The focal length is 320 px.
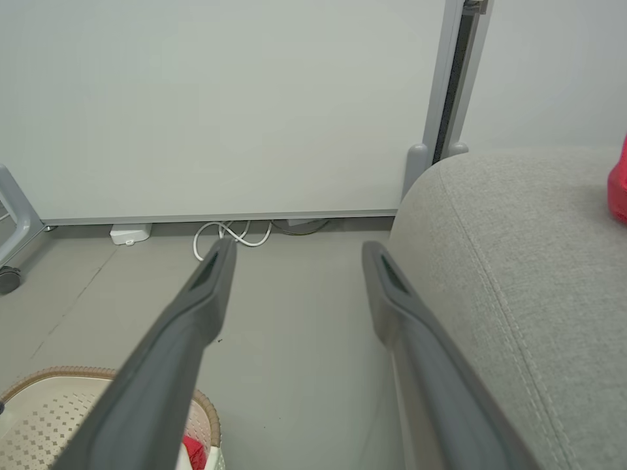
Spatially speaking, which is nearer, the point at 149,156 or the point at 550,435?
the point at 550,435

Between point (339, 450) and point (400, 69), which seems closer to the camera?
point (339, 450)

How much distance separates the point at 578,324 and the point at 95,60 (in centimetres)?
75.7

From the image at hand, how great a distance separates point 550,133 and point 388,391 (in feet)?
1.925

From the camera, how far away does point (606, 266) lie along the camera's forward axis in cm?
21.5

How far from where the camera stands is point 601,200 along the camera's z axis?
271 millimetres

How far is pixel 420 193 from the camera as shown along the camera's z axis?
0.391 meters

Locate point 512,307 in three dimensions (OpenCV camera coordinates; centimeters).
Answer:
(13.4, 4.9, 21.8)

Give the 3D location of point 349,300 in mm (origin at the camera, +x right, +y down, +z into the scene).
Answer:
(72, 134, 648)

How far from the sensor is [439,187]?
365 millimetres

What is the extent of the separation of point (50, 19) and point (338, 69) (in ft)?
1.659

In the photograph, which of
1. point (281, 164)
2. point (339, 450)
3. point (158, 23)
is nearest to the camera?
point (339, 450)

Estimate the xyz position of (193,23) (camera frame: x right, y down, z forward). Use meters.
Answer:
(-0.201, -0.356, 0.515)

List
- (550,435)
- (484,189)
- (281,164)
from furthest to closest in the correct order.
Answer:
1. (281,164)
2. (484,189)
3. (550,435)

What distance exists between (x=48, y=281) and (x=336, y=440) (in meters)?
0.729

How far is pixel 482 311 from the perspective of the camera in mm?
231

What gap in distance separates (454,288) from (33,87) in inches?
31.44

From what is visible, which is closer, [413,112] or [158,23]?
[158,23]

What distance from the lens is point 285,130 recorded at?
0.633 metres

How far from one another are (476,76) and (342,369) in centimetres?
56.9

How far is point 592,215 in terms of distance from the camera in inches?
10.08

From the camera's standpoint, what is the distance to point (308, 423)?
0.472 metres

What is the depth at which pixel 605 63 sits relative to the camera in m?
0.545
